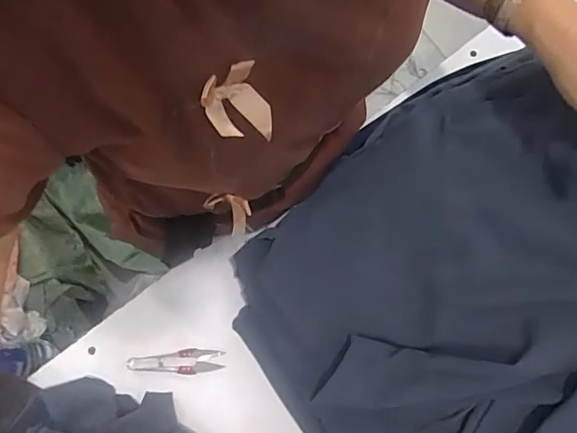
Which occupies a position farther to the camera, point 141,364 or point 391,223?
point 141,364

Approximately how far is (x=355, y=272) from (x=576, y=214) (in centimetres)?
20.4

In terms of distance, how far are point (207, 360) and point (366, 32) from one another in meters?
0.383

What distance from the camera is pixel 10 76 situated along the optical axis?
178 millimetres

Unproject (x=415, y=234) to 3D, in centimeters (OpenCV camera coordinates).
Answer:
(12.3, 1.7, 47.5)

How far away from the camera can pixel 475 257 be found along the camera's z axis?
45.8cm

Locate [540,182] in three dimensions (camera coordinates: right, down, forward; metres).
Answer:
(0.234, -0.031, 0.458)

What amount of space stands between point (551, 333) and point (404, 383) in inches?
5.39

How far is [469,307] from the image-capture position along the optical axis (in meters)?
0.455

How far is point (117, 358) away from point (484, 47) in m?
0.563

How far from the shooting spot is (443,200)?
0.474 metres

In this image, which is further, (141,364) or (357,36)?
(141,364)

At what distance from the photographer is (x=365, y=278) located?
0.480m

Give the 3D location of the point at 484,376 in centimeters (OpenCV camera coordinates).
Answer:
(17.7, 14.4, 44.4)

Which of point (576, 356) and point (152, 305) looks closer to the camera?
point (576, 356)

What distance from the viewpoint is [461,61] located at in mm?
615

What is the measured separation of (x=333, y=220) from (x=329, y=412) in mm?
189

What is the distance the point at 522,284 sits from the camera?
44.4 centimetres

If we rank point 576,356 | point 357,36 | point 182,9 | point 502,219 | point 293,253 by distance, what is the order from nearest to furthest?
point 182,9 → point 357,36 → point 576,356 → point 502,219 → point 293,253

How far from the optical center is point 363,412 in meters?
0.476

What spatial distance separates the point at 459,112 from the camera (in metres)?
0.478

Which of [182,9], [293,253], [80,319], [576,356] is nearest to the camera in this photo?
[182,9]

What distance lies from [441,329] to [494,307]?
0.052 m
